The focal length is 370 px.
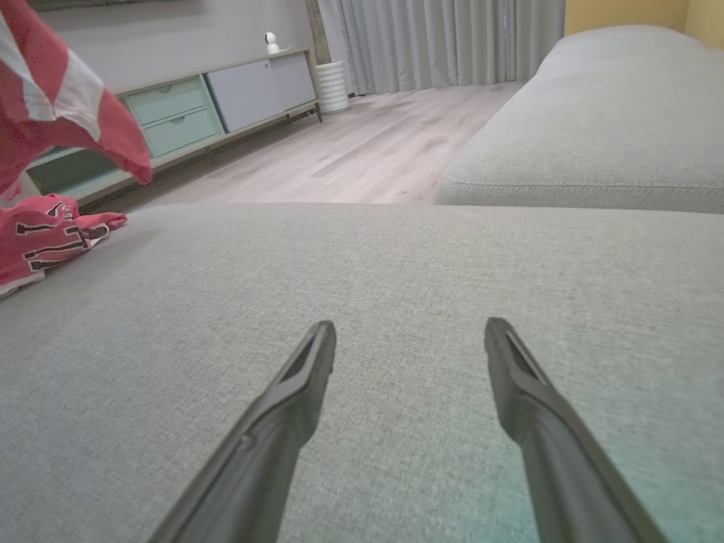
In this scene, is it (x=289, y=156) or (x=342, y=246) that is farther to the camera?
(x=289, y=156)

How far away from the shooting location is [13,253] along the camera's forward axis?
376mm

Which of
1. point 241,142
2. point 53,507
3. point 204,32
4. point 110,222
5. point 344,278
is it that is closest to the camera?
point 53,507

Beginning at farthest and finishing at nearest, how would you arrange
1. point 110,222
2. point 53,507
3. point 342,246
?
1. point 110,222
2. point 342,246
3. point 53,507

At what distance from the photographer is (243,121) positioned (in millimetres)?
2399

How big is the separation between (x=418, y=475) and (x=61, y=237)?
17.21 inches

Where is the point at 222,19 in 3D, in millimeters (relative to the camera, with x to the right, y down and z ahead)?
(-899, -1637, 2632)

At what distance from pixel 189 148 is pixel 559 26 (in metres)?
2.780

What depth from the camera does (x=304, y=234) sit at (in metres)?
0.326

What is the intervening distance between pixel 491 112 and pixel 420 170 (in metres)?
1.014

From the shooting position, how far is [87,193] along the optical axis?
178.4cm

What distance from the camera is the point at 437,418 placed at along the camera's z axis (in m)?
0.138

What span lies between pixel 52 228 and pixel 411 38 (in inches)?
144.93

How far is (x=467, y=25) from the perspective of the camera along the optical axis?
311.3 cm

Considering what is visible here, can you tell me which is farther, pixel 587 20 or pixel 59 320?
pixel 587 20

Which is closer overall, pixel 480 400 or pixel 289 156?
pixel 480 400

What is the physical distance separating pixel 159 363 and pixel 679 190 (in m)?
0.494

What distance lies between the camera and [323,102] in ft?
10.334

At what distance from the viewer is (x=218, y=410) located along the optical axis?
0.172 m

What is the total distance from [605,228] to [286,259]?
22.8 centimetres

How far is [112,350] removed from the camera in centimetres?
23.6

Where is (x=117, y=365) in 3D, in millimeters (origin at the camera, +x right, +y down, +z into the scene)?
(-138, 54, 221)

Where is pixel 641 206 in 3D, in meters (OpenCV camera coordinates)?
(0.310, -0.074, 0.385)
